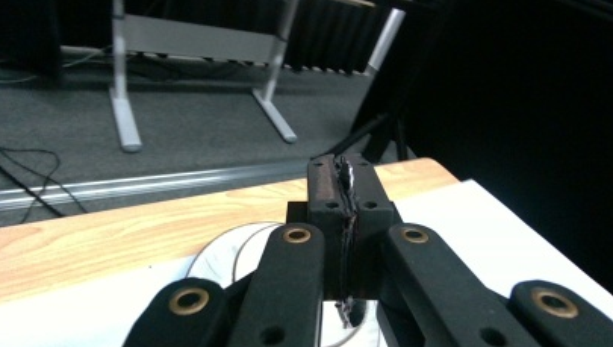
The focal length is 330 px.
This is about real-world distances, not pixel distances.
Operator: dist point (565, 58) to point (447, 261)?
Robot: Looks like 131.9 centimetres.
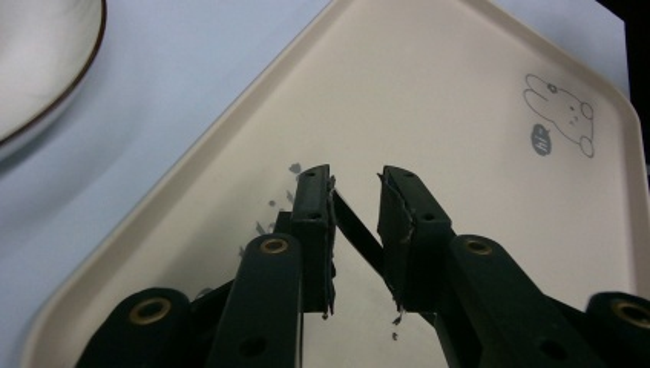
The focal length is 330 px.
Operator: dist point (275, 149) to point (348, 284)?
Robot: Looks like 7.5 centimetres.
